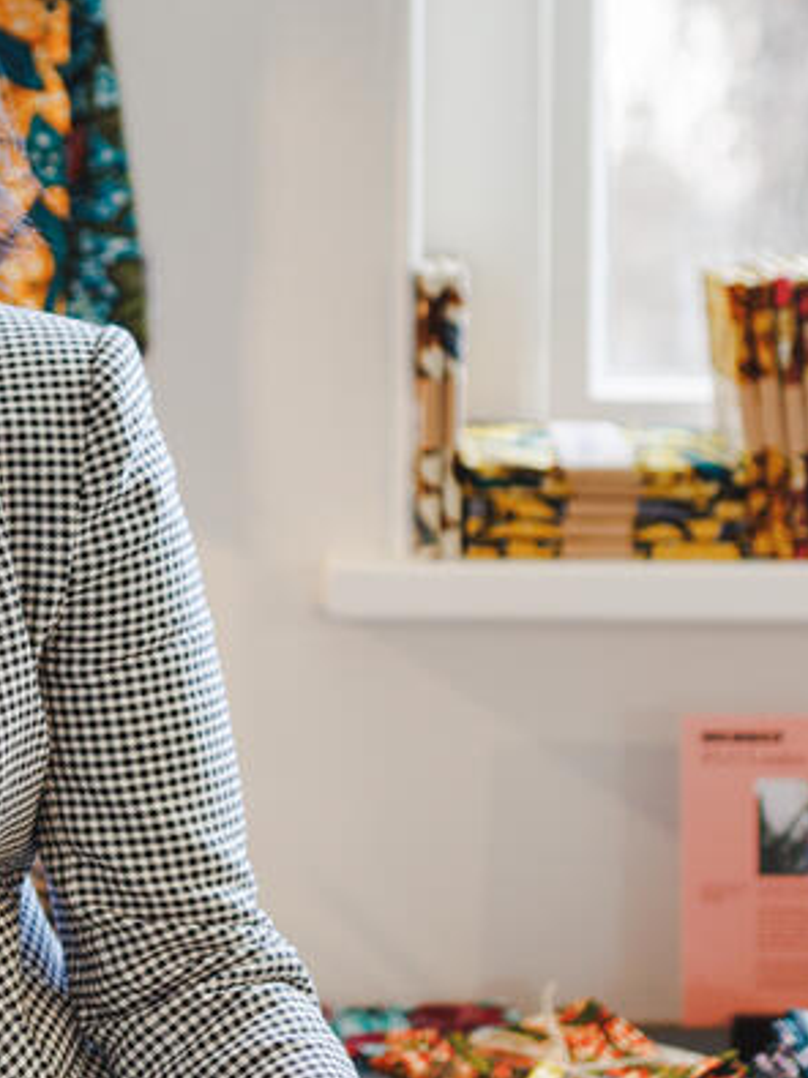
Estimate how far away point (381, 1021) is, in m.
2.119
